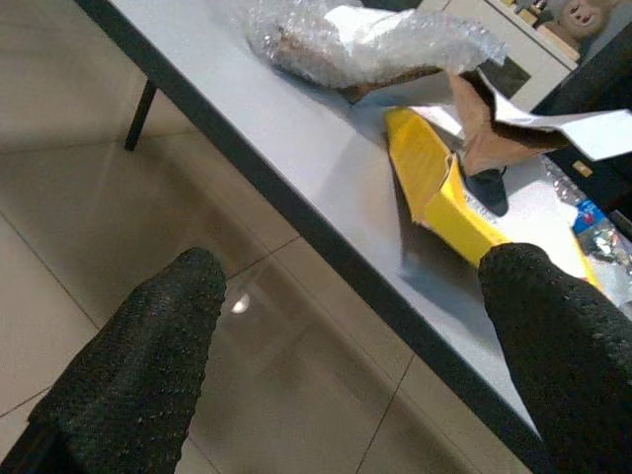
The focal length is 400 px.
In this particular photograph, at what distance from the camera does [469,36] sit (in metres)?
0.24

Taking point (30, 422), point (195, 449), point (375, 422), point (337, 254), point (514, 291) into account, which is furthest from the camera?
point (375, 422)

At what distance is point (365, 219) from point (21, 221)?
3.023 feet

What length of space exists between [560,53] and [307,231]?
3.834ft

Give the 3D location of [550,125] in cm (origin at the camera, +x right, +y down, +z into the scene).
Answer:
(13.6, -6.5, 23.4)

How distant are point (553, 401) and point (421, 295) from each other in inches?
4.24

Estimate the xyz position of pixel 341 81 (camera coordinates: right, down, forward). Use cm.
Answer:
(1.5, -10.3, 26.6)

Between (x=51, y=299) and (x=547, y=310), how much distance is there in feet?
3.01

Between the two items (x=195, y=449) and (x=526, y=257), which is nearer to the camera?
(x=526, y=257)

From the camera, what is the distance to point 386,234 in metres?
0.20

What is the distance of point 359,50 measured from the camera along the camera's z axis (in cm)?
24.4

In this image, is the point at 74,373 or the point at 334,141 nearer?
the point at 74,373

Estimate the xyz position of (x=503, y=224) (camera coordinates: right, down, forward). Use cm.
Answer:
(10.9, -0.7, 23.6)

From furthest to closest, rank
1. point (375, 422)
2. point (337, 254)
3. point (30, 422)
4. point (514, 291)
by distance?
point (375, 422) → point (337, 254) → point (514, 291) → point (30, 422)

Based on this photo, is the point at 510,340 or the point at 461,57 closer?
the point at 510,340

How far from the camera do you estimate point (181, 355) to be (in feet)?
0.24

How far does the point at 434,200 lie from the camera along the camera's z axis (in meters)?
0.17

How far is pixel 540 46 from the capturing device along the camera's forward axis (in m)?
1.02

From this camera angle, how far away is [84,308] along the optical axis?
31.86 inches

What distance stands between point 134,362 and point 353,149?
19.6 centimetres

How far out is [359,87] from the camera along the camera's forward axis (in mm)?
288

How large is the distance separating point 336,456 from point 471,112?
850 mm

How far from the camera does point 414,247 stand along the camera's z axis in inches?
8.00
